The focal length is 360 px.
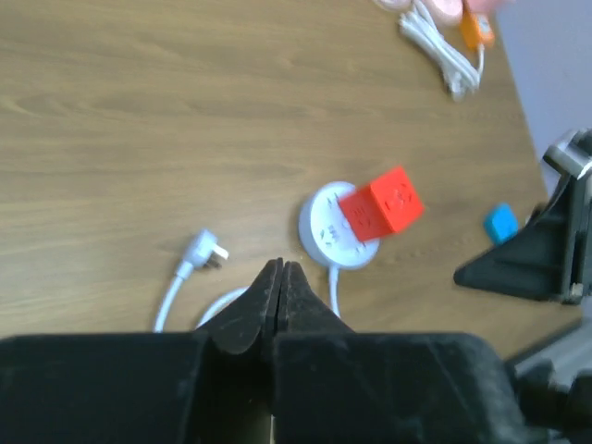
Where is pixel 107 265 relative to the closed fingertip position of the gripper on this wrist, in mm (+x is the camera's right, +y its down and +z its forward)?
(-159, 16, 161)

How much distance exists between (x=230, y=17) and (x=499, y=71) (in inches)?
22.47

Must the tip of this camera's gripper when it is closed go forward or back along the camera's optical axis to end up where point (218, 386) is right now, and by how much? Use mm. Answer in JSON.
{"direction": "back", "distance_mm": 105}

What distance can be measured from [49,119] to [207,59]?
170 mm

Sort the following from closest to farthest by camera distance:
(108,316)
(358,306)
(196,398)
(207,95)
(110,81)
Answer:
1. (196,398)
2. (108,316)
3. (110,81)
4. (207,95)
5. (358,306)

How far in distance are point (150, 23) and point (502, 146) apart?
0.61 meters

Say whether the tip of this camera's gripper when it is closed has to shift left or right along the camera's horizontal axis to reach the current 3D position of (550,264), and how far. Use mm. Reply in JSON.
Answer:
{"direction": "right", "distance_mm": 200}

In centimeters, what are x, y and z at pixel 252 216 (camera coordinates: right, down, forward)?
(-5.0, -1.1, 38.8)

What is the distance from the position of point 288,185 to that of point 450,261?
0.28 metres

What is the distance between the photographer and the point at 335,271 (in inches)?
16.06

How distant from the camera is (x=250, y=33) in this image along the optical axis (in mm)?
430

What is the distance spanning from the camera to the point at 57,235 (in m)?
0.30

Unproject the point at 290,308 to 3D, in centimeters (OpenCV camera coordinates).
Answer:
(-0.2, 2.1, 9.2)

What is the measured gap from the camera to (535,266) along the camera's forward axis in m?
0.28

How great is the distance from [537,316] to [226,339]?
71.3 cm

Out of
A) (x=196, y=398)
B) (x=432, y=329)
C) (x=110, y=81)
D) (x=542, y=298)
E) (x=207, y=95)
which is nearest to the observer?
(x=196, y=398)

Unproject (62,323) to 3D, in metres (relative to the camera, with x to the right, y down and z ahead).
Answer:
(-0.189, 0.077, 0.287)

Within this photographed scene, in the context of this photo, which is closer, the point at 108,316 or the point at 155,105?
the point at 108,316

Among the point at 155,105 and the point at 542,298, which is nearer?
the point at 542,298

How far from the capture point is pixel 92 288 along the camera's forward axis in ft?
0.99

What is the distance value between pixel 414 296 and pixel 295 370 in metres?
0.49

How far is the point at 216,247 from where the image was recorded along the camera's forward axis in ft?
1.11

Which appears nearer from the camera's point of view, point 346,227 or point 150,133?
point 150,133

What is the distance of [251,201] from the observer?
0.39 meters

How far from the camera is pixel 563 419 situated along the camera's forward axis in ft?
1.31

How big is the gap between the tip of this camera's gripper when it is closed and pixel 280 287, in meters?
0.04

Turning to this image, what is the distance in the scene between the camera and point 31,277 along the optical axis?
282 mm
